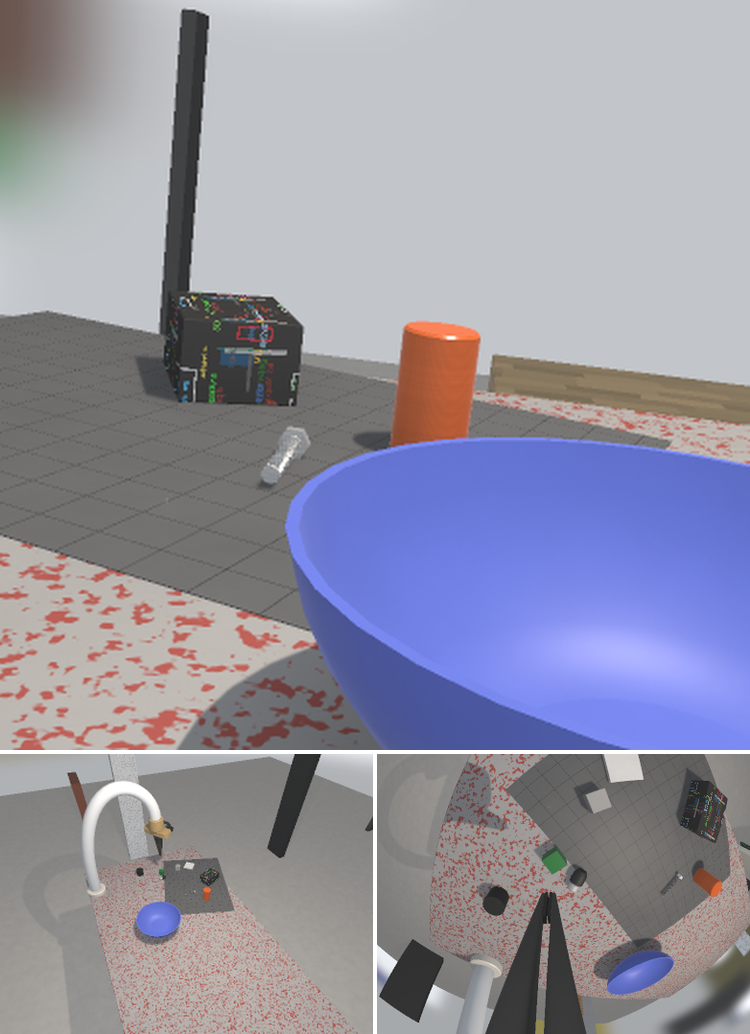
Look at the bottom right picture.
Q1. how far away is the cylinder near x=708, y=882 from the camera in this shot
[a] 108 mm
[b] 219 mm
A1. b

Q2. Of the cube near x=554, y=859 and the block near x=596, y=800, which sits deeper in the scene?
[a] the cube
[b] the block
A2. a

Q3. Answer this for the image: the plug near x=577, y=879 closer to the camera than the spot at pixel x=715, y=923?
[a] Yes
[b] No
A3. a

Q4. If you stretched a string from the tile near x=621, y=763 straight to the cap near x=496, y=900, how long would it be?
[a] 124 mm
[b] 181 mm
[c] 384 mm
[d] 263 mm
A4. d

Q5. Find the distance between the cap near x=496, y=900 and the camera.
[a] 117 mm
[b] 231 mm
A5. b

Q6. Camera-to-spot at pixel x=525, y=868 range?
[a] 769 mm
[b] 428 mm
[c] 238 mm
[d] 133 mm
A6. c

